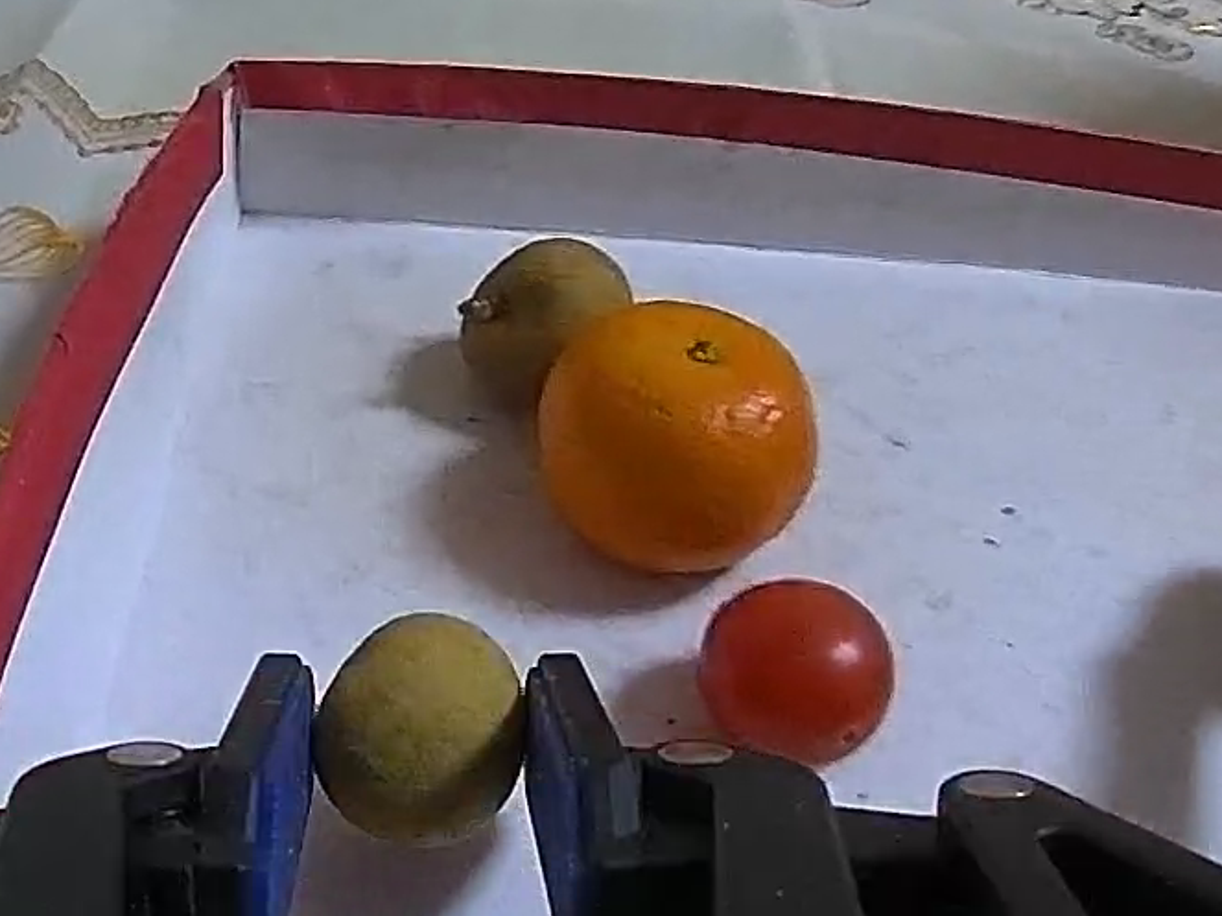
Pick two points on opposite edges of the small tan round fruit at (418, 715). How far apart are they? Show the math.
Real span: about 2.5 cm
Endpoints: (416, 843), (421, 613)
Span in pixels = sqrt((421 - 416)^2 + (843 - 613)^2) = 230 px
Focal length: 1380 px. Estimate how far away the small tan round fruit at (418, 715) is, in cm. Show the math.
Depth = focal length * real span / span in pixels = 1380 * 2.5 / 230 = 15.0 cm
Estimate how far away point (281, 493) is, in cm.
22.8
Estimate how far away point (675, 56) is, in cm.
37.5
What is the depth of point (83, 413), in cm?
20.5
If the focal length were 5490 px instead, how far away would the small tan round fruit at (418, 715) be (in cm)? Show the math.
Depth = focal length * real span / span in pixels = 5490 * 2.5 / 230 = 59.7 cm
